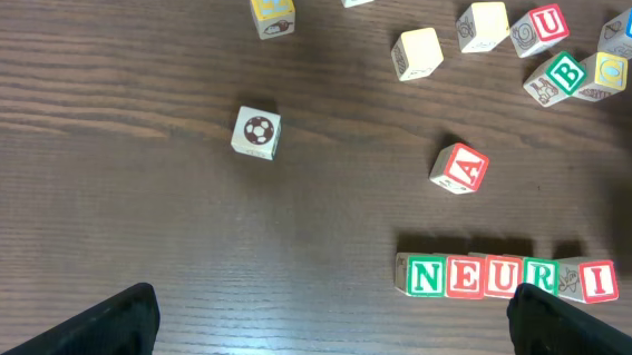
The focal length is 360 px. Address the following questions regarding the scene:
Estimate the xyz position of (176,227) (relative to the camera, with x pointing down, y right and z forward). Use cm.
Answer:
(3.9, -10.7, 28.2)

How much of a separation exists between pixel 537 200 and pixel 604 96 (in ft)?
0.374

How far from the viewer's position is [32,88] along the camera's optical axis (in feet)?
0.944

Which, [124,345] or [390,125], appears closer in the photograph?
[124,345]

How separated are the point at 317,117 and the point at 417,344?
201 mm

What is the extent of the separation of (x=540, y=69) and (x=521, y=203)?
0.118 metres

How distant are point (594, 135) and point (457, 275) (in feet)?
0.646

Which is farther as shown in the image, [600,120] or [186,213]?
[600,120]

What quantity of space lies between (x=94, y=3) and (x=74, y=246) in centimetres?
19.6

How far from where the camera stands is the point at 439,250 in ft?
0.971

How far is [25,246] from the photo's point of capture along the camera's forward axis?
0.273m

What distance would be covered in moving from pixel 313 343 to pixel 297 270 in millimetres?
57

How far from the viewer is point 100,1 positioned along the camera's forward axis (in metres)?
0.301

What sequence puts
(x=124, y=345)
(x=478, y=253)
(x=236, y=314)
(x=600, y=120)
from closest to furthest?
(x=124, y=345) < (x=236, y=314) < (x=478, y=253) < (x=600, y=120)

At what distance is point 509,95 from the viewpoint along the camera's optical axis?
1.048ft

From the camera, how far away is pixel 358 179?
298 mm

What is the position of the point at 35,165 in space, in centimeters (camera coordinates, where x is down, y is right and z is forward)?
(-0.9, -21.3, 28.0)

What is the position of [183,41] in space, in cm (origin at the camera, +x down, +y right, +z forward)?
(-11.2, -10.9, 30.2)

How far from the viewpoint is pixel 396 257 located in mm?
293

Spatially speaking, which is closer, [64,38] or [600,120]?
[64,38]

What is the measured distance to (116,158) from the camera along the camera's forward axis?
0.937 ft

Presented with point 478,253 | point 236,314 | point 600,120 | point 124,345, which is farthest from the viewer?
point 600,120

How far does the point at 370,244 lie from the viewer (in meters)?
0.293
